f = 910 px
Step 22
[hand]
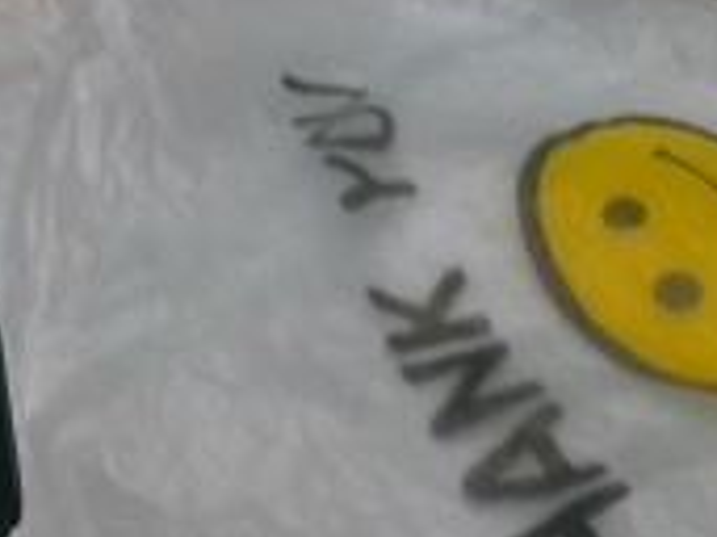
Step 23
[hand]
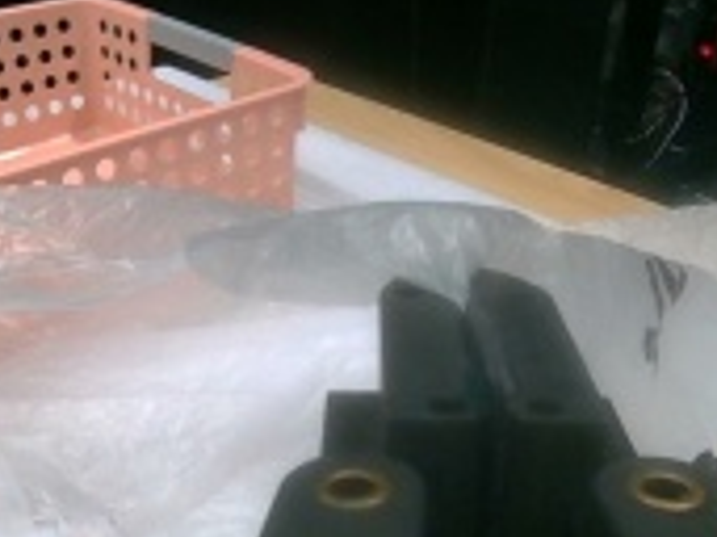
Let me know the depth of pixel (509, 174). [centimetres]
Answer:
58.0cm
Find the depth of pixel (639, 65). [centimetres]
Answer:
192.7cm
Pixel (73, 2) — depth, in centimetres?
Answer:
55.9cm
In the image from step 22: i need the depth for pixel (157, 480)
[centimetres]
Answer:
18.8cm
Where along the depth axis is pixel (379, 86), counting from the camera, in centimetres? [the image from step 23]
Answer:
160.8cm
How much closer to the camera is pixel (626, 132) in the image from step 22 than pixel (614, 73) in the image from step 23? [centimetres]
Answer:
159.7cm
